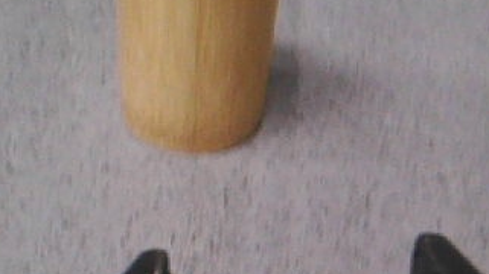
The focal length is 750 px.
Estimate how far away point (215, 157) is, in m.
0.39
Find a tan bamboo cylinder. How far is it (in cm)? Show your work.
Pixel: (204, 28)
Opposite edges: (118, 9), (276, 9)
Span in pixels = 276 - 118 = 158 px
True span: about 7.5 cm
Depth = focal length * true span / span in pixels = 750 * 7.5 / 158 = 35.6 cm
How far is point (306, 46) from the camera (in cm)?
48.9
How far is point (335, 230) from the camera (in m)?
0.36
